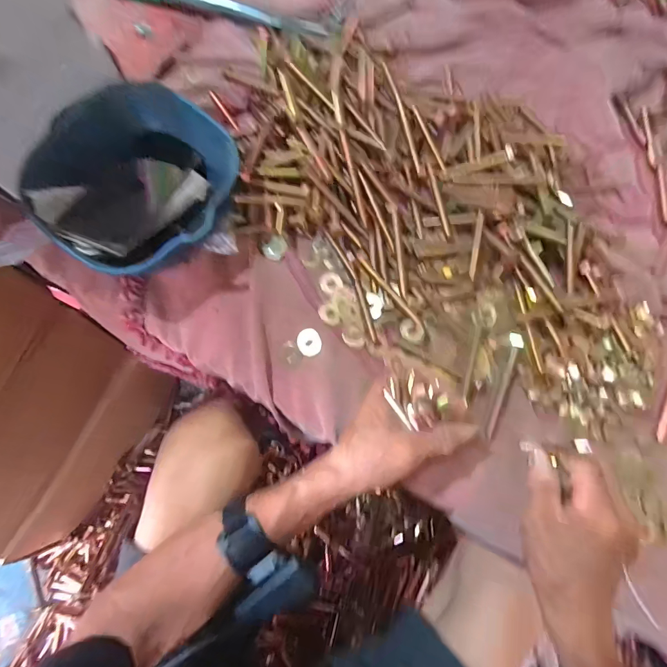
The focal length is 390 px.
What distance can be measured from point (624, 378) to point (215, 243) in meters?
0.452

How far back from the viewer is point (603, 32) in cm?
52.1

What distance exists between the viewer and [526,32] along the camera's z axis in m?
0.530

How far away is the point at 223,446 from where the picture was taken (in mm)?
378

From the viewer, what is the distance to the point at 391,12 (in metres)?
0.541

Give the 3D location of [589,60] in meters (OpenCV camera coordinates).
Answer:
(0.343, -0.365, 0.521)

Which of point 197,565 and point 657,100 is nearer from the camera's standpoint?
point 197,565

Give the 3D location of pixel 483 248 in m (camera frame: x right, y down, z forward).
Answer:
(0.164, -0.093, 0.427)

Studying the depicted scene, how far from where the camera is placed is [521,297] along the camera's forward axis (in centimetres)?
41.4

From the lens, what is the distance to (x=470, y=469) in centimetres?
38.6

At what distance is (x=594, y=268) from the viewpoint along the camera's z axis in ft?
1.449

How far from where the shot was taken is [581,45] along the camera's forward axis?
52.2 cm

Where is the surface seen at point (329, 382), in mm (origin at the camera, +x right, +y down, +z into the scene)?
(-4, 51, 406)

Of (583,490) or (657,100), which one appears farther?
(657,100)

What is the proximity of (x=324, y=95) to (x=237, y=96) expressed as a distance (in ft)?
0.361

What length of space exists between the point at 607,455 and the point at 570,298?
0.166 m

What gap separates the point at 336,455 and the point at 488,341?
0.197 metres

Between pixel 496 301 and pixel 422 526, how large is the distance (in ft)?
1.465

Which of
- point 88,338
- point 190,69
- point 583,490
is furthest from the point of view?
point 88,338

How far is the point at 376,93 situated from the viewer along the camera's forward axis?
48.8cm

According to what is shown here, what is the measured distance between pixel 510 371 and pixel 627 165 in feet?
1.069

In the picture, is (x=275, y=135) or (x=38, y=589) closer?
(x=275, y=135)

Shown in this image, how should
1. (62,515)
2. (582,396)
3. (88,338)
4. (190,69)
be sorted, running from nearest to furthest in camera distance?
(582,396), (190,69), (88,338), (62,515)
